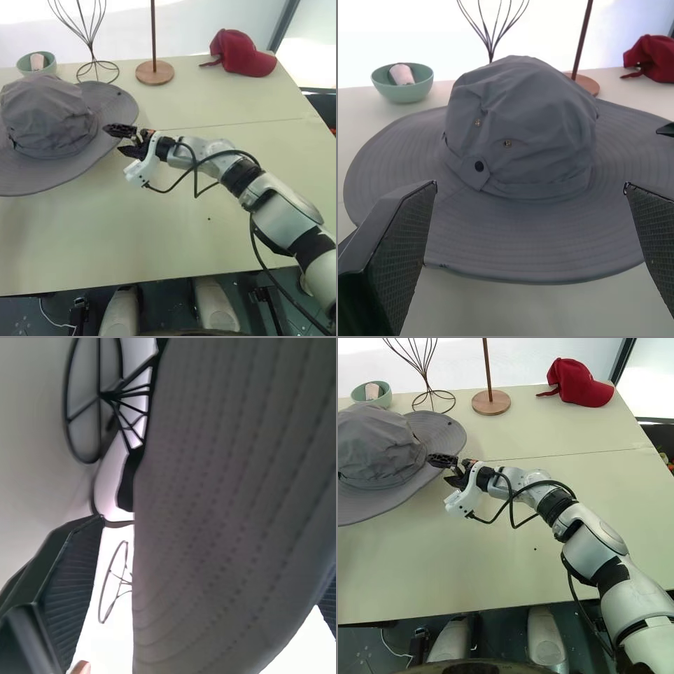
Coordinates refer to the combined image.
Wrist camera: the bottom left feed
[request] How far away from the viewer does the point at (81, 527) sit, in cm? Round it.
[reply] Around 8cm
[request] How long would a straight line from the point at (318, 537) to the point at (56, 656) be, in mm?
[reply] Around 69mm
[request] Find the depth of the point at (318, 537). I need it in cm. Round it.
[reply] Around 7cm
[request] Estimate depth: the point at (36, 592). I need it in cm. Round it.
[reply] Around 6cm
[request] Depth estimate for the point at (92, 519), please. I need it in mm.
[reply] Around 87mm
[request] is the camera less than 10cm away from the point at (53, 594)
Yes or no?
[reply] Yes
